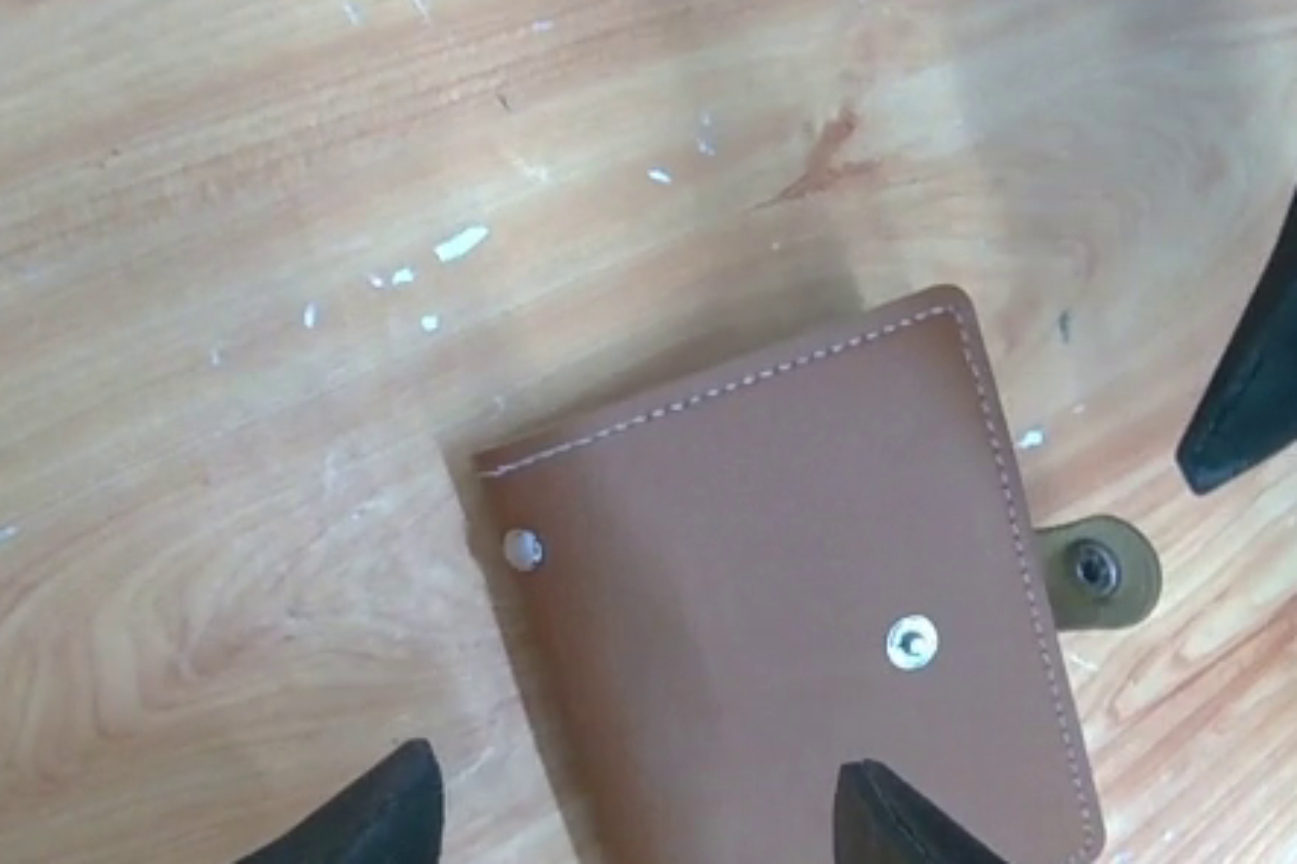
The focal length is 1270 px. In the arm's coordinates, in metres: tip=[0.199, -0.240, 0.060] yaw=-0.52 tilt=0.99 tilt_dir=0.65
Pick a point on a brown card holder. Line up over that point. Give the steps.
Brown card holder: pixel (765, 519)
Going straight down, the gripper lands at: (466, 739)
Error right in the picture ≈ 0.038 m
Error up in the picture ≈ 0.034 m
Picture right, in the arm's axes = (cos(yaw), sin(yaw)) = (cos(-0.52), sin(-0.52)) = (0.868, -0.497)
Picture up, in the arm's axes = (-sin(yaw), cos(yaw)) = (0.497, 0.868)
Move = error right · picture right + error up · picture up = 0.038 · (0.868, -0.497) + 0.034 · (0.497, 0.868) = (0.050, 0.011) m
New position = tip + move = (0.199, -0.240) + (0.050, 0.011) = (0.249, -0.229) m
Length of the move = √(0.050² + 0.011²) = 0.051 m
Lined up before the move (within 0.02 m)? 0.051 ≥ 0.02, so no
